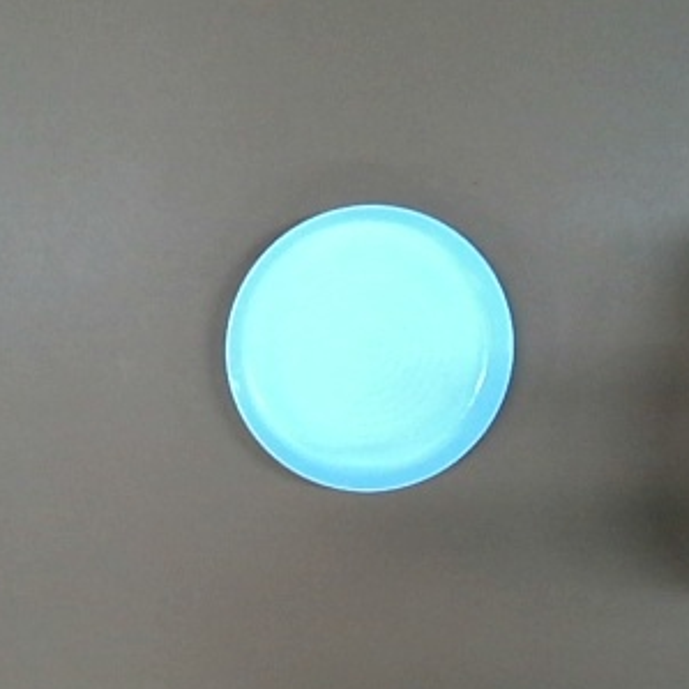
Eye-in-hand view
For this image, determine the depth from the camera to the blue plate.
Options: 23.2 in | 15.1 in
23.2 in
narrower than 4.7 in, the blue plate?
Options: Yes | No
No
